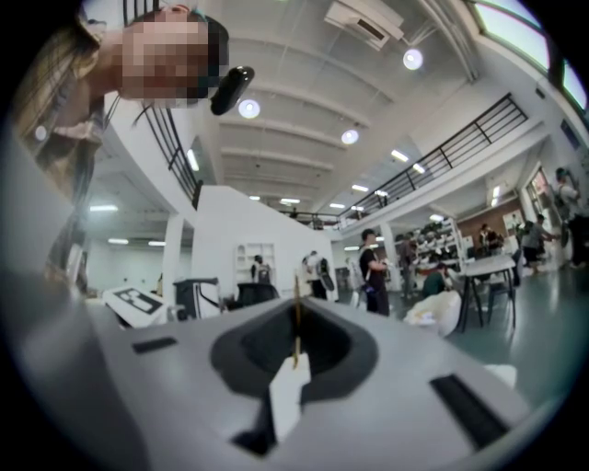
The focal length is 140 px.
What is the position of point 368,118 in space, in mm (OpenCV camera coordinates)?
(2554, -4163, 3905)

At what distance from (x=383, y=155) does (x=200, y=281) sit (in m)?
6.192

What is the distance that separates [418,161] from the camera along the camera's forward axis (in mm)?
3046

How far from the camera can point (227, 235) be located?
3249mm

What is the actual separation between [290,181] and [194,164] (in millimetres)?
4422

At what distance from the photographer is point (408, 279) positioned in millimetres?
2809

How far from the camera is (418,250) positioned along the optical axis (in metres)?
3.203

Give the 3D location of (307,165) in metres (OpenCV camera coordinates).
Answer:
(0.422, -3.090, 6.039)

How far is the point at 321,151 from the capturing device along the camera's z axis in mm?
5704

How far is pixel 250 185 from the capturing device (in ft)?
22.933

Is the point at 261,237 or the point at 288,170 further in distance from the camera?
the point at 288,170

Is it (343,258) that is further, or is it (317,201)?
(317,201)

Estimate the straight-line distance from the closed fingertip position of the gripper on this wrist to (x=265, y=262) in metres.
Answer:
3.427

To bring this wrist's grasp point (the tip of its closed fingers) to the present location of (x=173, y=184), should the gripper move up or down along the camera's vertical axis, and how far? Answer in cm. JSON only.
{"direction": "up", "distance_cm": 93.2}

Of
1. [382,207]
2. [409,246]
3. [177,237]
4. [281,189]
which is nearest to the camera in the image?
[177,237]

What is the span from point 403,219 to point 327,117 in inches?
178.70

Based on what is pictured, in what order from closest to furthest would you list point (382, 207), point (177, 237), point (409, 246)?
point (177, 237) < point (409, 246) < point (382, 207)

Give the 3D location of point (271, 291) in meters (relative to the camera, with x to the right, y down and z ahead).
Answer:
(-0.182, 0.405, 0.892)

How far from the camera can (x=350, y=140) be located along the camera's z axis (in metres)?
3.729

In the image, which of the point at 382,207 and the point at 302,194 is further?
the point at 302,194

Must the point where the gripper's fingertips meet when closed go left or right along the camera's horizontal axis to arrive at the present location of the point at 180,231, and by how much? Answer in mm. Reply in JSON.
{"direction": "left", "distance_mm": 2369}

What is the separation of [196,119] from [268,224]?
3.428 meters

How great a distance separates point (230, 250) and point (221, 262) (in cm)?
36.1

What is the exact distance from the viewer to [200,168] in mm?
4568

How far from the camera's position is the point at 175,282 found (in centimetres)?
161.4

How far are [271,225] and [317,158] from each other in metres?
4.397

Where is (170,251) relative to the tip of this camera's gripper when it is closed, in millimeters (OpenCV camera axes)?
(-2379, 316, 1925)
